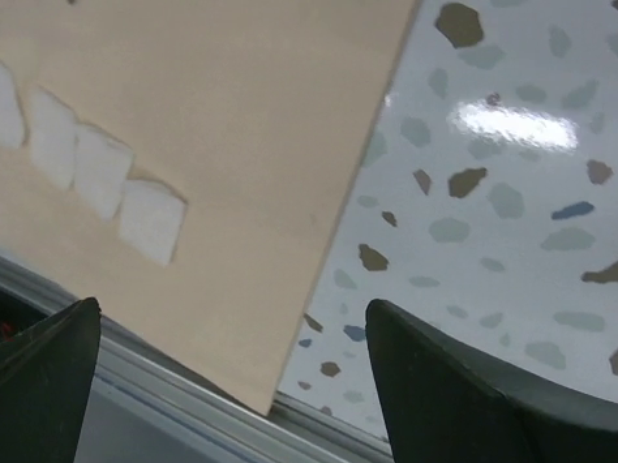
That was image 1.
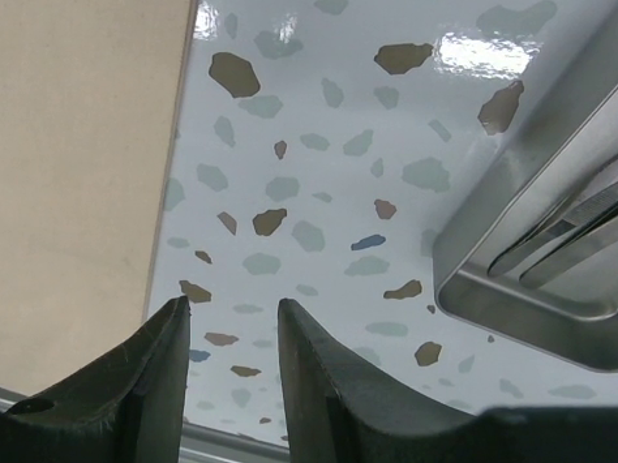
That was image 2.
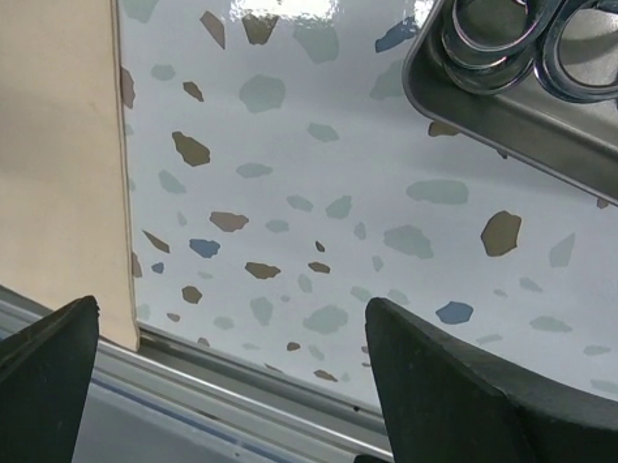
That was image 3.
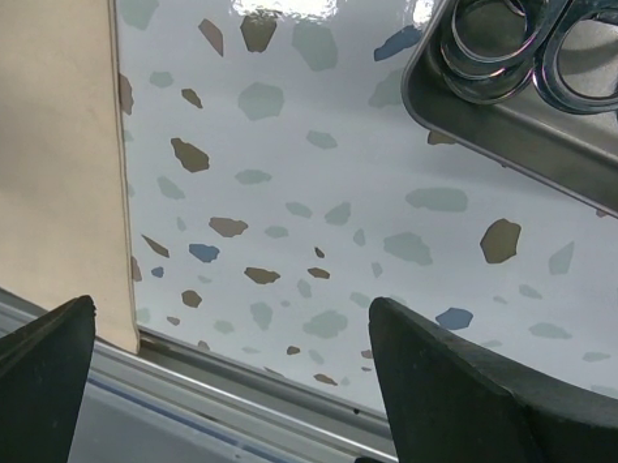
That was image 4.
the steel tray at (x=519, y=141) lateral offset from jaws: Right: 0.08 metres
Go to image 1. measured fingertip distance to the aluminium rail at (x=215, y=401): 0.31 metres
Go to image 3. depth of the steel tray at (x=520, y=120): 0.15 metres
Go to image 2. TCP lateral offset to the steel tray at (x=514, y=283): Right: 0.12 metres
